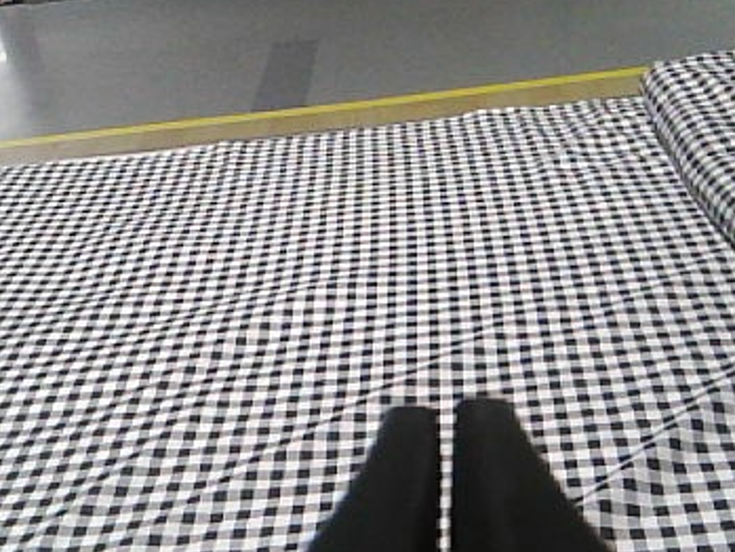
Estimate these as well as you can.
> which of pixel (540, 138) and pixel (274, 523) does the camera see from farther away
Pixel (540, 138).
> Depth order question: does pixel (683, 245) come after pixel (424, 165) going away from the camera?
No.
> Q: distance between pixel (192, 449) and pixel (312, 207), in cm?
45.6 centimeters.
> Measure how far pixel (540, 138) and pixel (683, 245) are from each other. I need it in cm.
35.8 centimeters.
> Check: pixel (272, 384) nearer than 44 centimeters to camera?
No.
